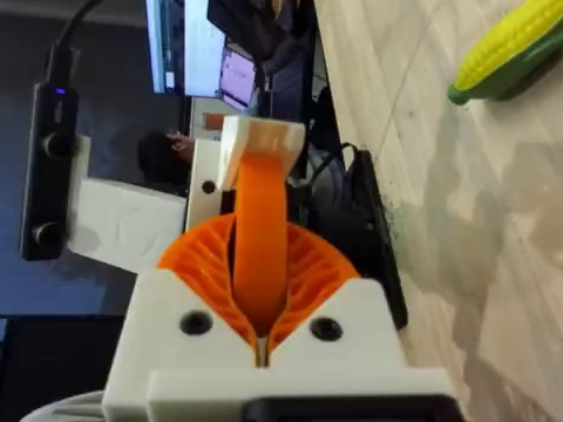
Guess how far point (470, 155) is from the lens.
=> 30.4 cm
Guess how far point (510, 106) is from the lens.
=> 26.8 cm
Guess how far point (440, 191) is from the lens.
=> 33.8 cm
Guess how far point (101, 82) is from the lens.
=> 220.5 cm
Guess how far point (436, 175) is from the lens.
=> 34.4 cm
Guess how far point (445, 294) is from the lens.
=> 33.0 cm
